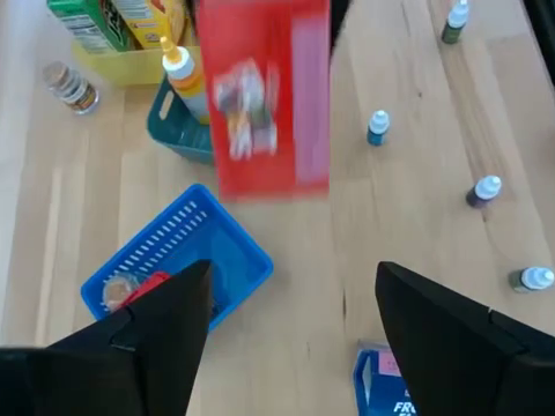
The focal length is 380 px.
If air were blown at the teal bin at (179,127) from the photo's middle outward, which way would the teal bin at (179,127) be pushed, right or left? Answer: Left.
From the camera's point of view, which way should the gripper move to get away from the jar, left or right? Answer: Right.
In a left-right flipped copy of this image, is the jar to the right or left of the gripper? Answer: Right.
